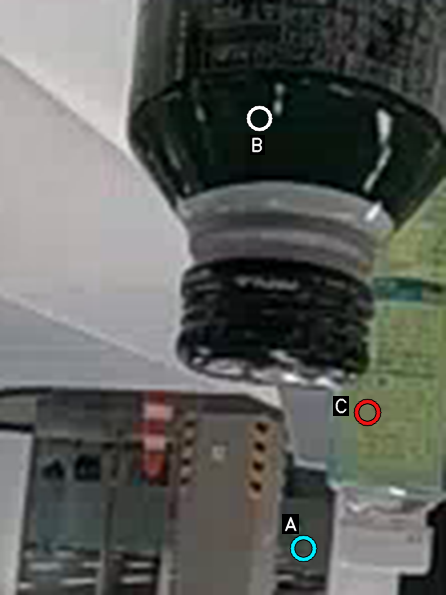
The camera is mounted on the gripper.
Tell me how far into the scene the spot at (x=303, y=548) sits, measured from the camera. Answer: 1099.0 cm.
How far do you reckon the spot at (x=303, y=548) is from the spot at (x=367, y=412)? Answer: 1115.7 cm.
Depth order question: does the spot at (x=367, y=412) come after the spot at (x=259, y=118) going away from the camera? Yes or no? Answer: Yes.
